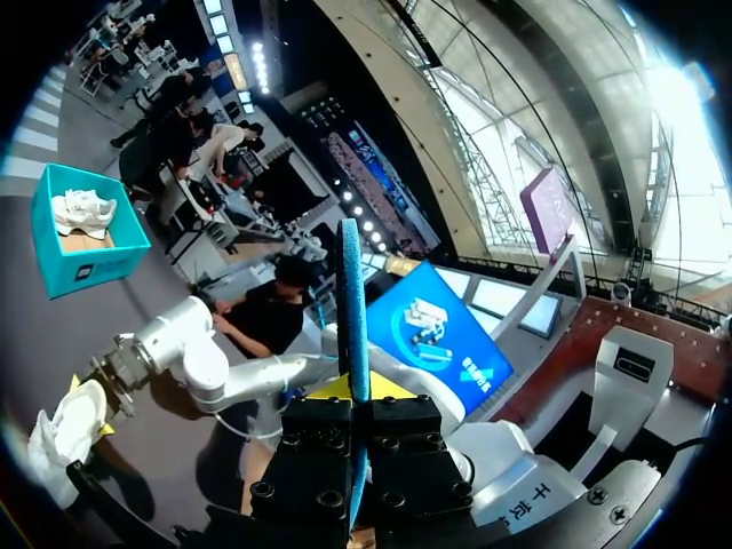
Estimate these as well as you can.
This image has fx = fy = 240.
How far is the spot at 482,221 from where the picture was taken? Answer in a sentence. The spot at 482,221 sits about 5.73 meters away.
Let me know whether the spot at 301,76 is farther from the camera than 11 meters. no
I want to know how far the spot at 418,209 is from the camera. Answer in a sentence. It's roughly 6.41 meters from the lens.
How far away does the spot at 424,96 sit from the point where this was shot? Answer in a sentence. I'd say 4.52 meters.
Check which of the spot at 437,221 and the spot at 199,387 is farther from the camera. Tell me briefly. Farther: the spot at 437,221
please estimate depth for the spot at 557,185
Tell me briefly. 1.54 meters.
